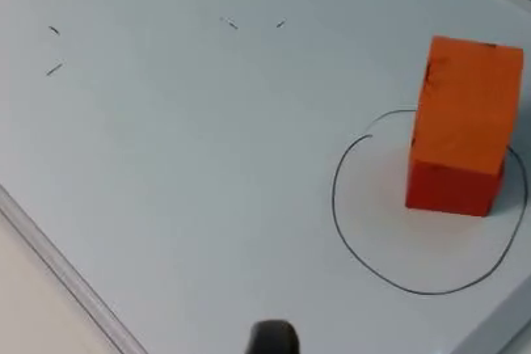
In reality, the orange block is 49 millimeters wide.
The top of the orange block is 106 millimeters above the table.
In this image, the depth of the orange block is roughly 416 millimeters.
